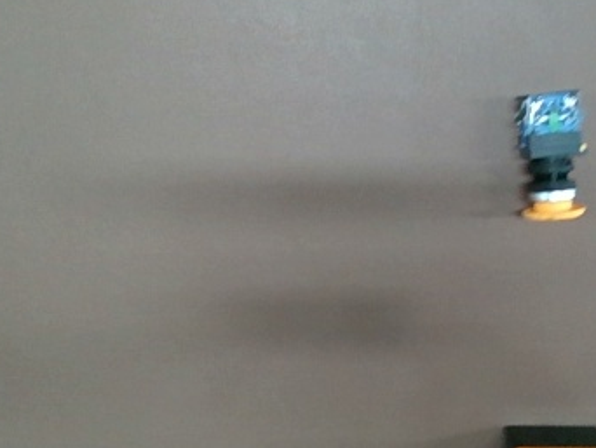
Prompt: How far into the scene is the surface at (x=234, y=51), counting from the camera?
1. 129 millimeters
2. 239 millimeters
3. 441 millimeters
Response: 3

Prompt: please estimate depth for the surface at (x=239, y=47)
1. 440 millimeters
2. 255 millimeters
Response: 1

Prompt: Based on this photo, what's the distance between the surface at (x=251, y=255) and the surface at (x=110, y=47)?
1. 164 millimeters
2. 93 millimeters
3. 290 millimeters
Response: 1

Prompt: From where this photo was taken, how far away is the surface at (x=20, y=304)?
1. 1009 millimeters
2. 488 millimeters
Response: 2

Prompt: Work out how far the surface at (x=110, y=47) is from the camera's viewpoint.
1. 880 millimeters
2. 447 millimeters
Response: 2

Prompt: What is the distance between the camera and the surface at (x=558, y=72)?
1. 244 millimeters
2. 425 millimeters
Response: 2

